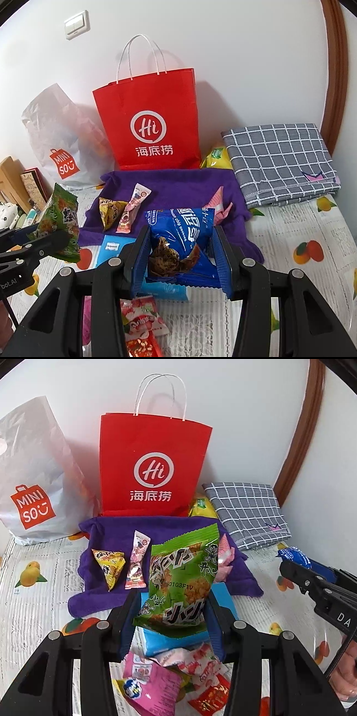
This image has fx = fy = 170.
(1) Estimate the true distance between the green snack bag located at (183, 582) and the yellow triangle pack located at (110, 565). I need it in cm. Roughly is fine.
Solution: 20 cm.
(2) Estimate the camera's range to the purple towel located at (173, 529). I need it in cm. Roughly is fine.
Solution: 43 cm.
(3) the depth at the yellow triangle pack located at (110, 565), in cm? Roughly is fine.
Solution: 27 cm.
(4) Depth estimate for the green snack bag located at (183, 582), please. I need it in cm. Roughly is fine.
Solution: 10 cm.
